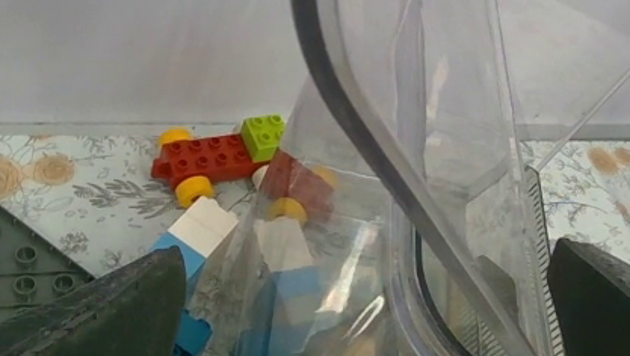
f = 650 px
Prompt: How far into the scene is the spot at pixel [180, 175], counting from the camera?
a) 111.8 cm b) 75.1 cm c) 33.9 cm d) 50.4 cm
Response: d

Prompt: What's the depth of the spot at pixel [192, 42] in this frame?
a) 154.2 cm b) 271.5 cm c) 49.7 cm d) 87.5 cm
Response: c

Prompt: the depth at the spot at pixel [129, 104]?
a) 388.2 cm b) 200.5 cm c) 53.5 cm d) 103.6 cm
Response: c

